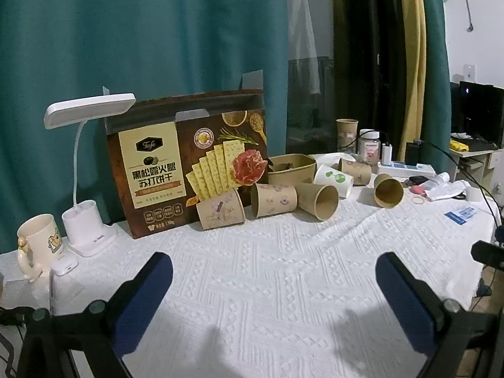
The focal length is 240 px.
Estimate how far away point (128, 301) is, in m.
0.071
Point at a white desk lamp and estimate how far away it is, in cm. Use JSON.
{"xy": [89, 236], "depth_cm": 38.1}
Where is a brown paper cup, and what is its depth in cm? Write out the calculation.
Pixel: (323, 204)
Edge pixels: (297, 200), (338, 203)
Apparent size = √((338 − 297)² + (203 − 200)²) = 41 px
True size ≈ 8.7 cm
Depth = focal length × true size ÷ apparent size = 240 × 8.7 ÷ 41 = 50.9 cm
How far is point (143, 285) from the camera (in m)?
0.082
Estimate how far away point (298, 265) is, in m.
0.366
